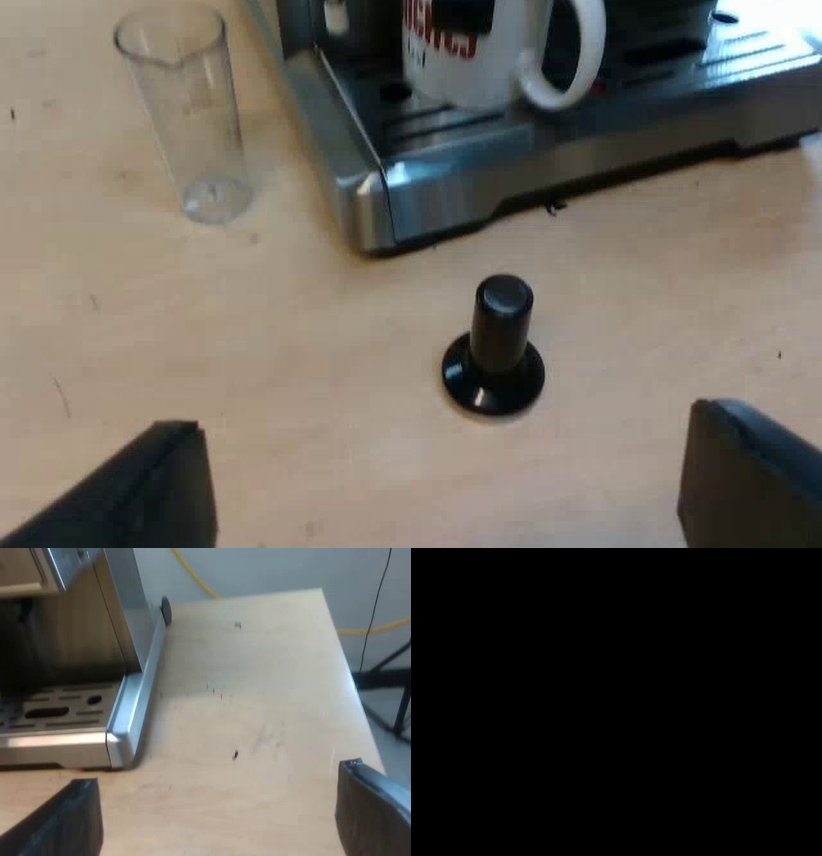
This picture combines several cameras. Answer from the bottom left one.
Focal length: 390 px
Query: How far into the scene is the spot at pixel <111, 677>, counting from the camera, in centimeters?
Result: 52.3 cm
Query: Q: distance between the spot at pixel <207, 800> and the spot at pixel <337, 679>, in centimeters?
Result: 26.1 cm
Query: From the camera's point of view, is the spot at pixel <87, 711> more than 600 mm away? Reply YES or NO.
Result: NO
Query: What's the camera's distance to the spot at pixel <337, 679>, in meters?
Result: 0.552 m
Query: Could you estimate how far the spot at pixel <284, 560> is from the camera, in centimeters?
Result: 110.4 cm
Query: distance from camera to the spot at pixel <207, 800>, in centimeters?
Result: 43.0 cm
